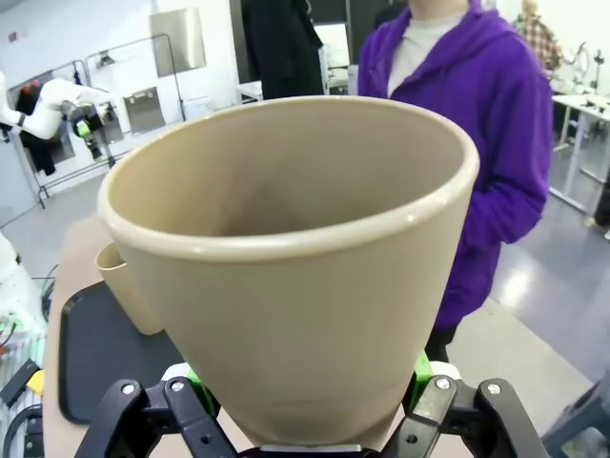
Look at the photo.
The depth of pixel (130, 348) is 0.514 m.
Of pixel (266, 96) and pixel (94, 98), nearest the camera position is pixel (94, 98).
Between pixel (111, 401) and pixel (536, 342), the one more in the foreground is pixel (111, 401).
